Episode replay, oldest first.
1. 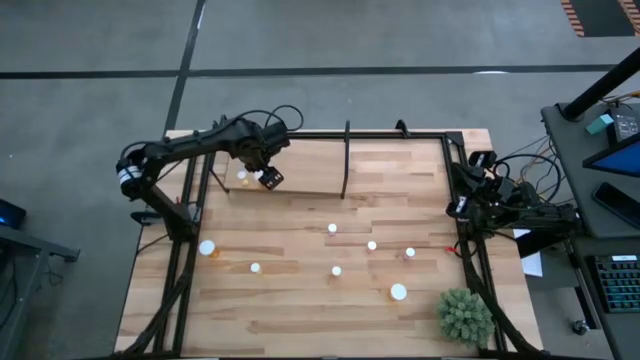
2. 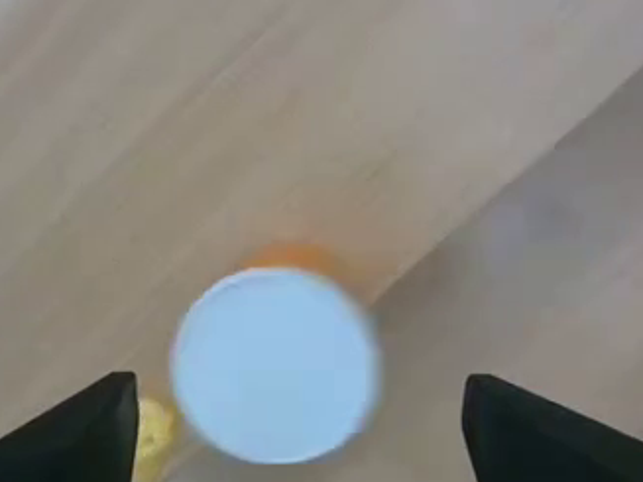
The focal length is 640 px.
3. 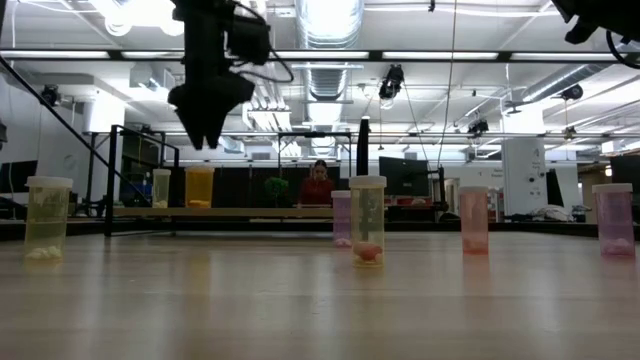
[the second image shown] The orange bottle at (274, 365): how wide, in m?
about 0.047 m
